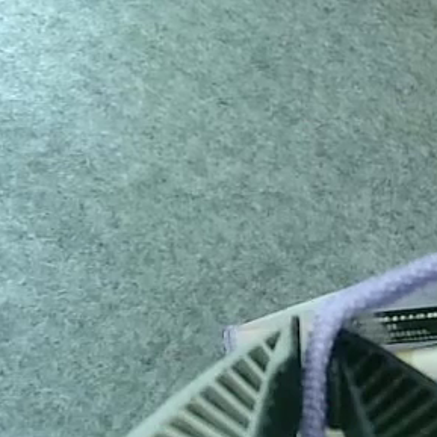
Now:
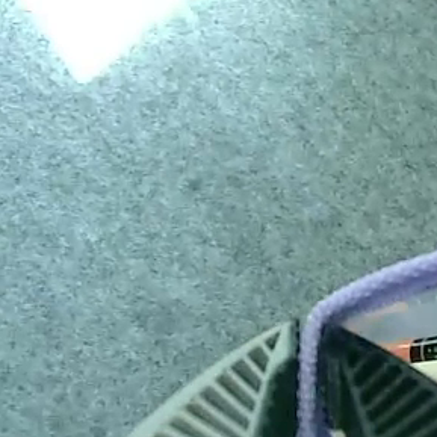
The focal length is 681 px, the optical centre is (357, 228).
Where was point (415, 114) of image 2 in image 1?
[216, 49]
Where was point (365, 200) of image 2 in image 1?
[185, 149]
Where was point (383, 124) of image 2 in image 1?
[185, 68]
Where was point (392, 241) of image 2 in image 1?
[224, 181]
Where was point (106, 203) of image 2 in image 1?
out of view
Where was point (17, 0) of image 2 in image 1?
out of view
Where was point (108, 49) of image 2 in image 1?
out of view
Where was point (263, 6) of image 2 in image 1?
out of view
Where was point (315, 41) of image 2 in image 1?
out of view
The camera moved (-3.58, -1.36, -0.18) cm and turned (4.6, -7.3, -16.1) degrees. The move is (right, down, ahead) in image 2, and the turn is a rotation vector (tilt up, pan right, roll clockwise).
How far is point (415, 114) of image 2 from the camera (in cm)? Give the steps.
In image 1: (216, 49)
Lens distortion: small
Without the rotation = (216, 49) rotated by (-4.6, 7.3, 16.1) degrees = (351, 89)
Disparity in x = 351 - 415 = -64 px
Pixels from centre = 351 - 357 = -6 px
Depth = (focal length · move right - pixels from centre · move ahead) / disparity = (681 · (-3.58) - (-6) · (-0.18)) / (-64) = (-2437.98 - 1.08) / (-64) = -2439.06 / (-64) = 38.1 cm
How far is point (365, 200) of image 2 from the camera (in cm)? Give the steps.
In image 1: (185, 149)
Lens distortion: small
Without the rotation = (185, 149) rotated by (-4.6, 7.3, 16.1) degrees = (295, 173)
Disparity in x = 295 - 365 = -70 px
Pixels from centre = 295 - 357 = -62 px
Depth = (focal length · move right - pixels from centre · move ahead) / disparity = (681 · (-3.58) - (-62) · (-0.18)) / (-70) = (-2437.98 - 11.16) / (-70) = -2449.14 / (-70) = 35.0 cm
